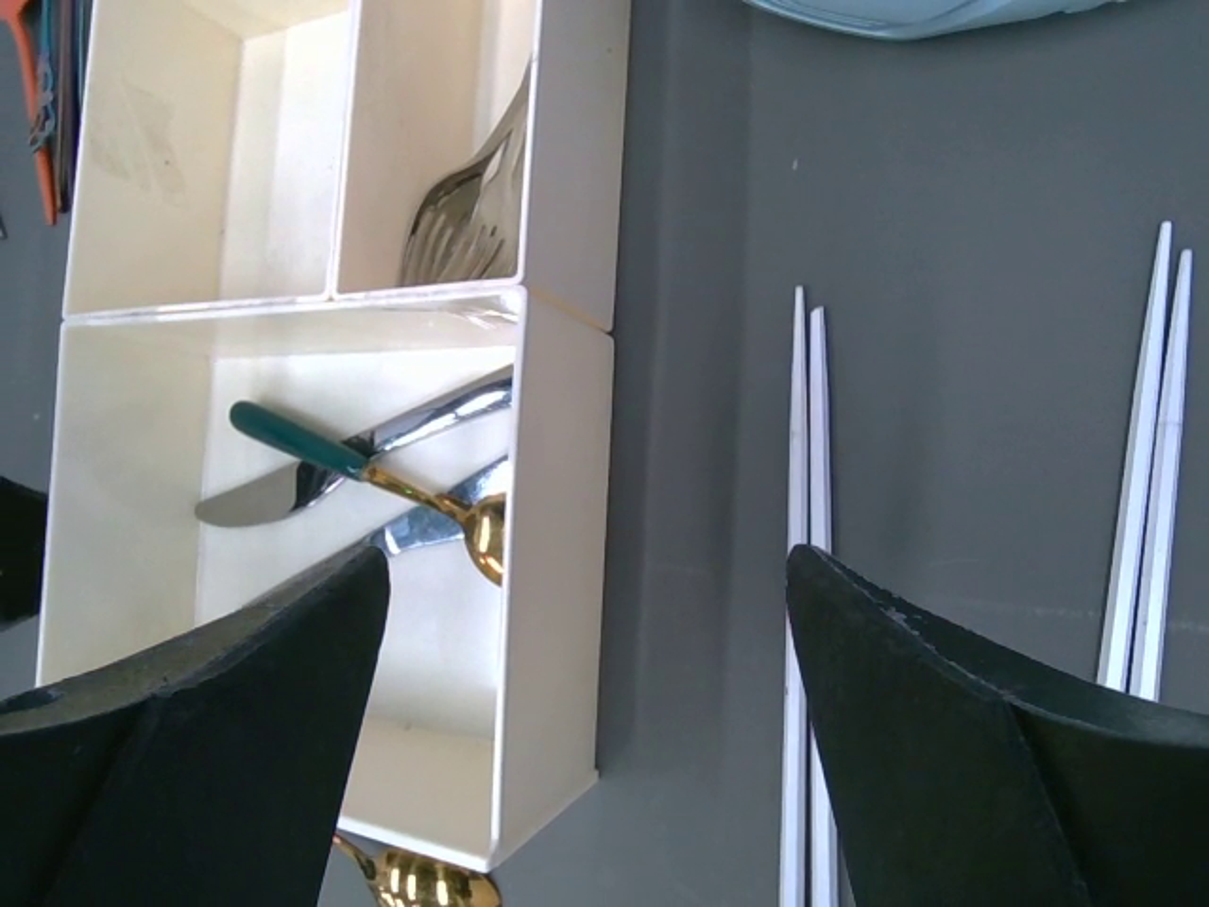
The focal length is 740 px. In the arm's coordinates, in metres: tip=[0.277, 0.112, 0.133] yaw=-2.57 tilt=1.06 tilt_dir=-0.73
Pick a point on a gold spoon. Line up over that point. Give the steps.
Gold spoon: at (480, 520)
Spot straight below the gripper: (734, 558)
Offset right in the image ≈ -0.093 m
Offset up in the image ≈ 0.014 m
Image right, in the arm's axes = (cos(yaw), sin(yaw)) = (cos(-2.57), sin(-2.57)) = (-0.841, -0.541)
Image up, in the arm's axes = (-sin(yaw), cos(yaw)) = (0.541, -0.841)
Move = offset right × image right + offset up × image up = -0.093 × (-0.841, -0.541) + 0.014 × (0.541, -0.841) = (0.086, 0.039) m
New position = tip + move = (0.277, 0.112) + (0.086, 0.039) = (0.363, 0.151) m
Distance to move = √(0.086² + 0.039²) = 0.094 m
Lined up to begin with (within 0.02 m)? 0.094 ≥ 0.02, so no
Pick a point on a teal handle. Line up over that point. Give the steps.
Teal handle: at (267, 426)
Spot straight below the gripper: (734, 558)
Offset right in the image ≈ -0.202 m
Offset up in the image ≈ 0.056 m
Image right, in the arm's axes = (cos(yaw), sin(yaw)) = (cos(-2.57), sin(-2.57)) = (-0.841, -0.541)
Image up, in the arm's axes = (-sin(yaw), cos(yaw)) = (0.541, -0.841)
Move = offset right × image right + offset up × image up = -0.202 × (-0.841, -0.541) + 0.056 × (0.541, -0.841) = (0.200, 0.062) m
New position = tip + move = (0.277, 0.112) + (0.200, 0.062) = (0.477, 0.174) m
Distance to move = √(0.200² + 0.062²) = 0.209 m
Lined up to begin with (within 0.02 m)? 0.209 ≥ 0.02, so no
